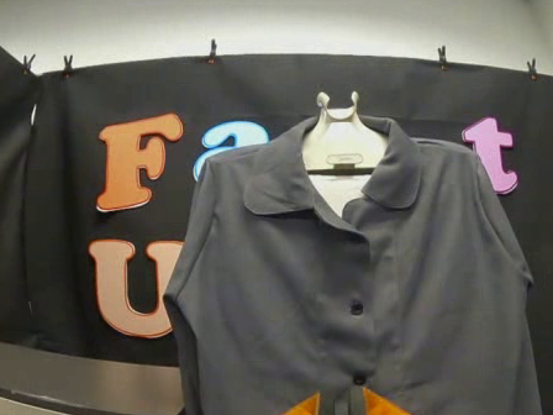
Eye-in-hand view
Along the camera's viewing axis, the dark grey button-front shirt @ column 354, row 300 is 48.9 centimeters out.
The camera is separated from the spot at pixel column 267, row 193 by 54.7 centimeters.
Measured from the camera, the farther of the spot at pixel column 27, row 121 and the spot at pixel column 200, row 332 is the spot at pixel column 27, row 121.
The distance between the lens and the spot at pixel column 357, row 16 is 202.3 centimeters.
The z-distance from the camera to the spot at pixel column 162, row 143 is 128.2 centimeters.
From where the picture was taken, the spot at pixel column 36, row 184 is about 127.2 centimeters away.
